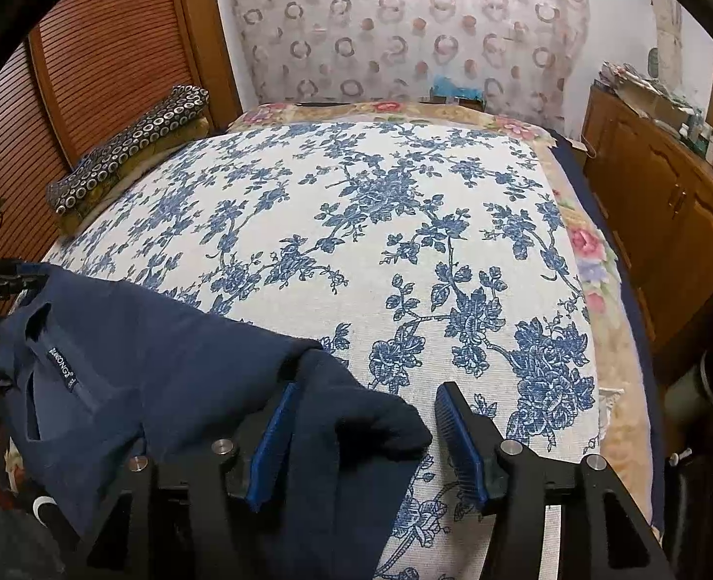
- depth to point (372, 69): 158.7 cm
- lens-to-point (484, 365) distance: 12.7 cm
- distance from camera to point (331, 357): 12.5 cm
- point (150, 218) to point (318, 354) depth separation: 14.4 cm
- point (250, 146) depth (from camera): 33.6 cm
